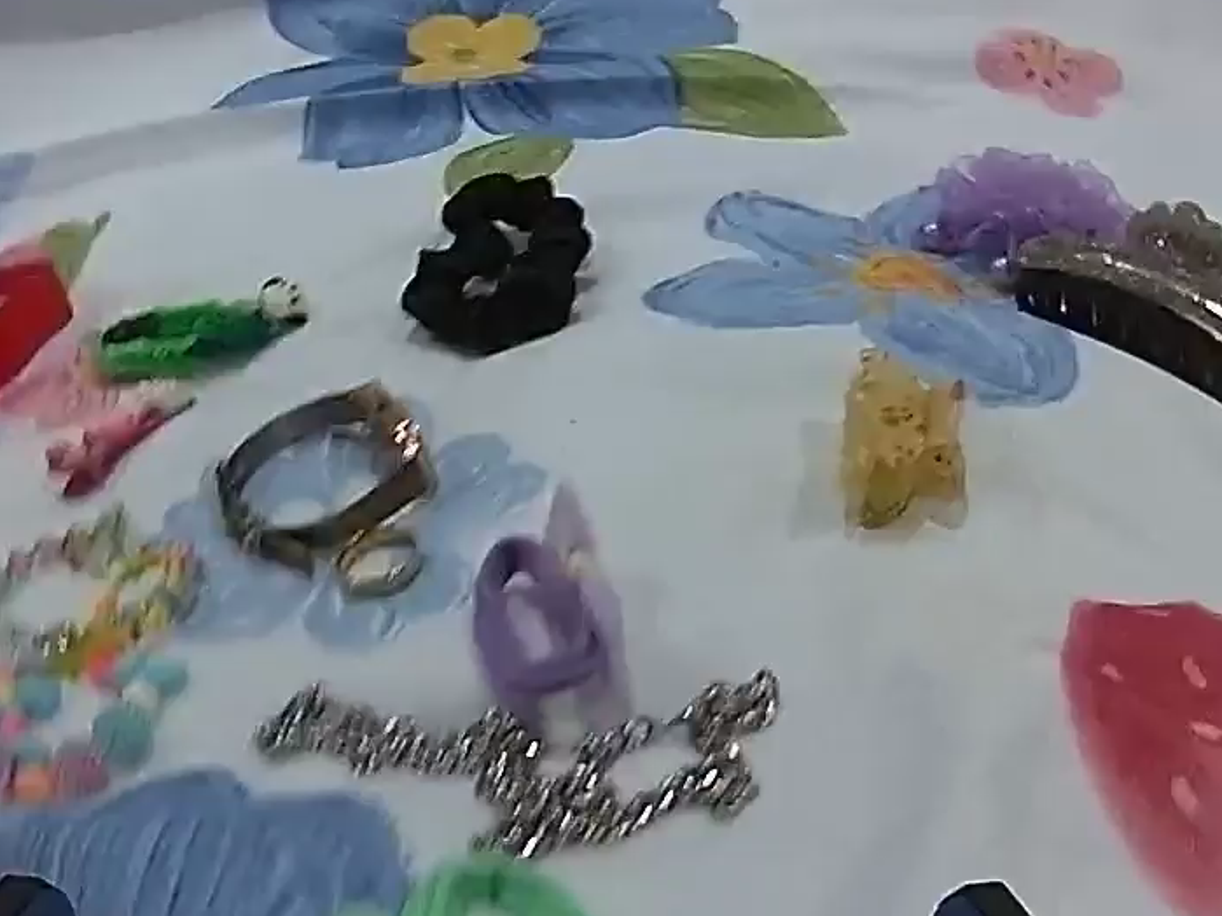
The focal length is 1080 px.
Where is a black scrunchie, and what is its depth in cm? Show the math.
Position in the image: (495, 285)
Opposite edges: (451, 240), (573, 301)
Span in the image = √((573 − 451)² + (301 − 240)²) = 136 px
Actual span ≈ 5.2 cm
Depth = focal length × actual span ÷ span in the image = 1080 × 5.2 ÷ 136 = 41.3 cm
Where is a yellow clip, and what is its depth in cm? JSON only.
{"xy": [904, 451], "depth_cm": 28.6}
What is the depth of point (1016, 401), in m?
0.322
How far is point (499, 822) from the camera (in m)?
0.228
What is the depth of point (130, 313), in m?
0.447
